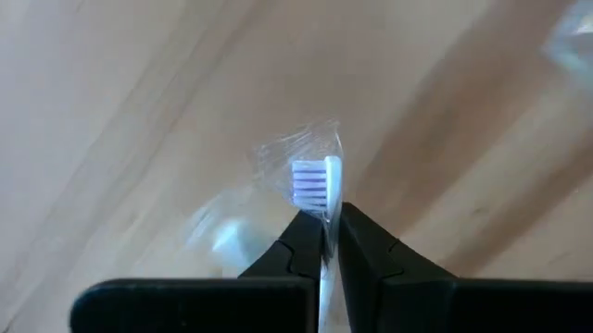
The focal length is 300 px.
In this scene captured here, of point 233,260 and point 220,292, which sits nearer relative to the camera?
point 220,292

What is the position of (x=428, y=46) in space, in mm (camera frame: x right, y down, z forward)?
(49, -46, 112)

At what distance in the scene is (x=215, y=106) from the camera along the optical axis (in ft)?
0.39

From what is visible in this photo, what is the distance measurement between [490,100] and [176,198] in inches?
5.30

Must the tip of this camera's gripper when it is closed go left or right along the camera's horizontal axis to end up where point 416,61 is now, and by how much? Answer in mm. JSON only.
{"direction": "right", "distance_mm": 35}

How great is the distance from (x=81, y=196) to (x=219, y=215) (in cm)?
6.0

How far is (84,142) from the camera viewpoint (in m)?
0.12

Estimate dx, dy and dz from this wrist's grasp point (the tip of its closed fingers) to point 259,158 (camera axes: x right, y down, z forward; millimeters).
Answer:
(-26, -23, 14)

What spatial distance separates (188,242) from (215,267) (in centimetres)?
1.7

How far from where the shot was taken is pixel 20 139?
0.12m

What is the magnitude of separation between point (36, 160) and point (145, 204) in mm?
48

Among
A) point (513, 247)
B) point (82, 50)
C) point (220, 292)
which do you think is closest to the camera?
point (220, 292)

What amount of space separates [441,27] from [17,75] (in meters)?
0.16

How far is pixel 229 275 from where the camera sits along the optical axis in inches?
5.45

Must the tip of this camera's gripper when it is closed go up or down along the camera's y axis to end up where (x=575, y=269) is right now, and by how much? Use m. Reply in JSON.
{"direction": "down", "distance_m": 0.027}

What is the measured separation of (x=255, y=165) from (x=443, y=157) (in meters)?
0.08

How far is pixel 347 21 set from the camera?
0.361ft

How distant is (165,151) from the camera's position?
12.3 centimetres

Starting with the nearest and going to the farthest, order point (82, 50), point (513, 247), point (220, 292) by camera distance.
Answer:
point (220, 292) → point (82, 50) → point (513, 247)

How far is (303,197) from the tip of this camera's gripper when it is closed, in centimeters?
1.3

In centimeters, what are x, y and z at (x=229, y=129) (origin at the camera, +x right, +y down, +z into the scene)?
(-2.8, -1.6, 12.1)

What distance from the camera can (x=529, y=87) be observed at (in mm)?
116

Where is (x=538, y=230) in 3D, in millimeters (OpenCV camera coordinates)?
(107, 28, 132)

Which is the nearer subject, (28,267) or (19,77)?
(19,77)

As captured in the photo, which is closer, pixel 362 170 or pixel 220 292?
pixel 220 292

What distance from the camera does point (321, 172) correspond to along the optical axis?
0.352 feet

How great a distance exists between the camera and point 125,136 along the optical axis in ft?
0.40
